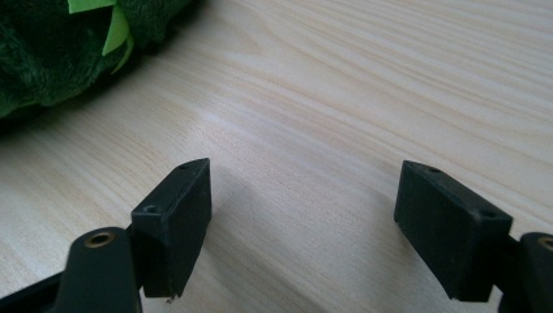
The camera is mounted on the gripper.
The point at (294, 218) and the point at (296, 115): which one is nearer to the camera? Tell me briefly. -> The point at (294, 218) is nearer the lens.
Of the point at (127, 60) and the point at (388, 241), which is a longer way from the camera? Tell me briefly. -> The point at (127, 60) is further.
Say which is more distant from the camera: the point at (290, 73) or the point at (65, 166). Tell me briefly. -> The farther one is the point at (290, 73).
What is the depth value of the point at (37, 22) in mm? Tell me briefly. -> Looks like 106 mm.
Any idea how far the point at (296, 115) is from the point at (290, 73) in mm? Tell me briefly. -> approx 27 mm
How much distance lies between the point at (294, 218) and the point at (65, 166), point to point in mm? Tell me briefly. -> 96 mm
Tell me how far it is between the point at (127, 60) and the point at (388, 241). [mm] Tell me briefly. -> Estimated: 152 mm.
